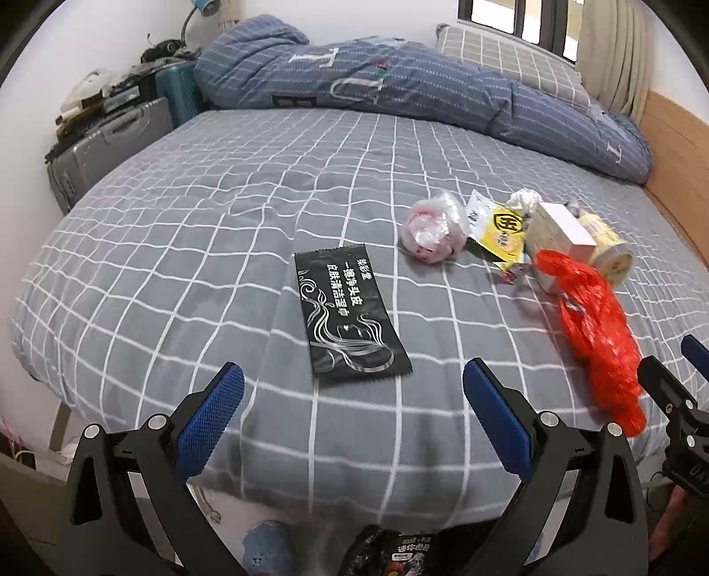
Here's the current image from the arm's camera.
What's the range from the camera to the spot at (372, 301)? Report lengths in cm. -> 19.8 cm.
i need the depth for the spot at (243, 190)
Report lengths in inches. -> Approximately 12.5 in.
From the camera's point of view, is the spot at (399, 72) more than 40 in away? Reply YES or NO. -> NO
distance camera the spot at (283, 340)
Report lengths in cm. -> Roughly 17.3 cm from the viewpoint.
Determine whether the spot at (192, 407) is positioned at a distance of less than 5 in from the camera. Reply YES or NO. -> YES
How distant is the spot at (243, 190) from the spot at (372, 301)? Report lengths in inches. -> Roughly 9.4 in.
